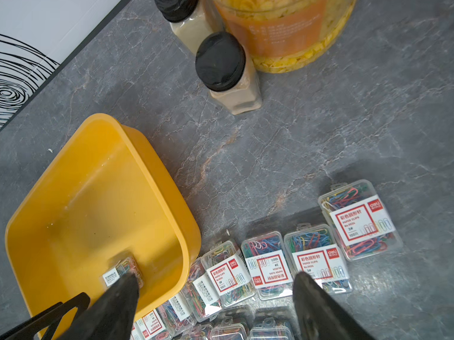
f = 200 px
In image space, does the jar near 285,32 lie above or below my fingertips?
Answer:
The jar near 285,32 appears above the fingertips in the image.
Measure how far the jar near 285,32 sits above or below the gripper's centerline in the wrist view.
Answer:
The vertical component of the jar near 285,32's offset from the gripper axis, in the wrist image, is 10.9 centimeters up.
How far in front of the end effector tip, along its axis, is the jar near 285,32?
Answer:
To be level with the jar near 285,32, the gripper must still advance 13.2 centimeters.
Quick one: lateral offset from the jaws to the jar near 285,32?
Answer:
The sideways correction needed to align the end effector with the jar near 285,32 is 5.6 centimeters right.
